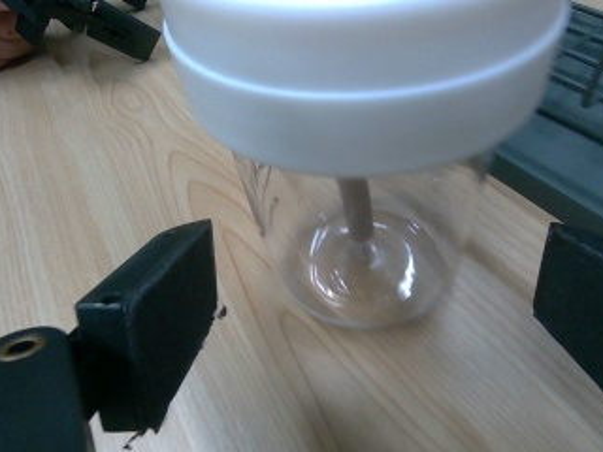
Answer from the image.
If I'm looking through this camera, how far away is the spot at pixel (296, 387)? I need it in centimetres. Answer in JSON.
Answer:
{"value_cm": 13.7}
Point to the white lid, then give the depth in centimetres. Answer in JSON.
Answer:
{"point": [366, 76], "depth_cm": 7.3}
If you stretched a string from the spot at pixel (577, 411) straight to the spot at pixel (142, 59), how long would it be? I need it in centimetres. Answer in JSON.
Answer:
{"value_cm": 31.0}
